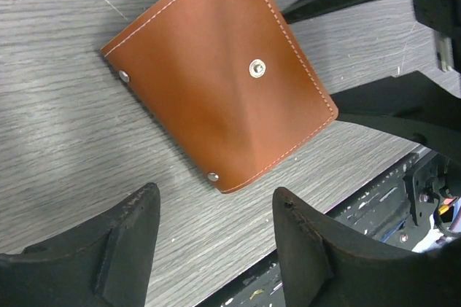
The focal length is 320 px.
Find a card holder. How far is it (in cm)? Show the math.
Pixel: (220, 80)
Edge pixels: (163, 126), (288, 26)
Size in pixels = √((288 − 163)² + (126 − 26)²) = 160 px
Actual size ≈ 8.0 cm
Depth = focal length × actual size ÷ size in pixels = 320 × 8.0 ÷ 160 = 16.0 cm
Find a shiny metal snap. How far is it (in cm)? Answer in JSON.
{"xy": [259, 68], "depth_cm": 15.7}
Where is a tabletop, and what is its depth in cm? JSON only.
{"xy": [6, 109], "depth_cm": 13.1}
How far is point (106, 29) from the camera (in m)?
0.155
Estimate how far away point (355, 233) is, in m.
0.086
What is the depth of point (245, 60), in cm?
15.4
